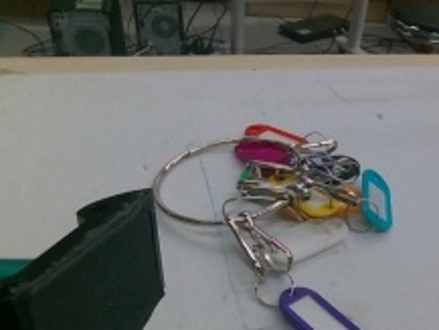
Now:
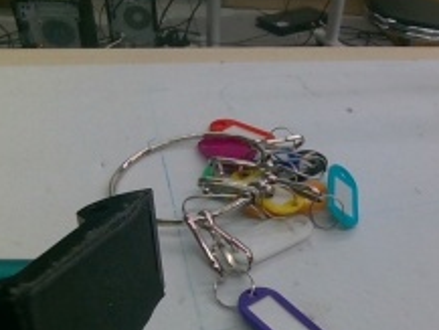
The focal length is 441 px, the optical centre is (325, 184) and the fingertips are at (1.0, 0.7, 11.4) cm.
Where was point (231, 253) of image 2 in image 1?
[269, 253]
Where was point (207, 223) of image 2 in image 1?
[247, 225]
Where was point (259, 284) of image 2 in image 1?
[299, 284]
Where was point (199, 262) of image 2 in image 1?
[239, 261]
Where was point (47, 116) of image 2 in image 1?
[92, 121]
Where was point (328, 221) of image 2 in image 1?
[363, 224]
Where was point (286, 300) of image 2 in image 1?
[324, 300]
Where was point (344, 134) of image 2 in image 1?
[376, 139]
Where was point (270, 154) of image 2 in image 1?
[305, 158]
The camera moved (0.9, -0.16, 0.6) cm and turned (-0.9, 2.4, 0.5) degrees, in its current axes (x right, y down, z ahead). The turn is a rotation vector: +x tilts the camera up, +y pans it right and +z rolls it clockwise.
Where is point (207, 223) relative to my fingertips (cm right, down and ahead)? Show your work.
In image 1: (247, 225)
Lens distortion: small
Without the rotation = (247, 225) rotated by (0.9, -2.4, -0.5) degrees = (228, 219)
Shift in x = 228 - 207 = 21 px
Pixels from centre = 228 - 325 = -97 px
Depth = (focal length * move right - pixels from centre * move ahead) / shift = (441 * 0.9 - (-97) * 0.6) / 21 = (396.9 - (-58.2)) / 21 = 455.1 / 21 = 21.7 cm
Right of the camera = (x - centre x) * depth / focal length = (207 - 325) * 21.7 / 441 = -5.8 cm
Down from the camera = (y - centre y) * depth / focal length = (223 - 184) * 21.7 / 441 = 1.9 cm
From the fingertips = (right, down, depth) - fingertips = (-5.8, 1.9, 21.7) - (1.0, 0.7, 11.4) = (-6.8, 1.2, 10.3) cm
Is that point where the fingertips would close? no
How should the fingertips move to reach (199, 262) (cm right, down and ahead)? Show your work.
In image 1: (239, 261)
Lens distortion: small
Without the rotation = (239, 261) rotated by (0.9, -2.4, -0.5) degrees = (221, 255)
Shift in x = 221 - 199 = 22 px
Pixels from centre = 221 - 325 = -104 px
Depth = (focal length * move right - pixels from centre * move ahead) / shift = (441 * 0.9 - (-104) * 0.6) / 22 = (396.9 - (-62.4)) / 22 = 459.3 / 22 = 20.9 cm
Right of the camera = (x - centre x) * depth / focal length = (199 - 325) * 20.9 / 441 = -6.0 cm
Down from the camera = (y - centre y) * depth / focal length = (262 - 184) * 20.9 / 441 = 3.7 cm
From the fingertips = (right, down, depth) - fingertips = (-6.0, 3.7, 20.9) - (1.0, 0.7, 11.4) = (-7.0, 3.0, 9.5) cm
Is that point where the fingertips would close? no
